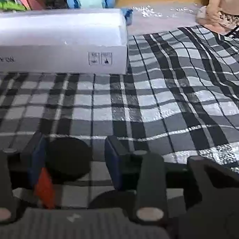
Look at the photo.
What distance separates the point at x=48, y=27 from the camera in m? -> Roughly 0.445 m.
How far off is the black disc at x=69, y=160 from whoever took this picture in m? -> Roughly 0.172 m.
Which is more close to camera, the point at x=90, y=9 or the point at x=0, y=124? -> The point at x=0, y=124.
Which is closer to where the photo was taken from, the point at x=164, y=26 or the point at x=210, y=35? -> The point at x=210, y=35.
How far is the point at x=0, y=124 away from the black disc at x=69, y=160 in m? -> Roughly 0.080 m.
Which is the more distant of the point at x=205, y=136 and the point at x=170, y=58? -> The point at x=170, y=58.
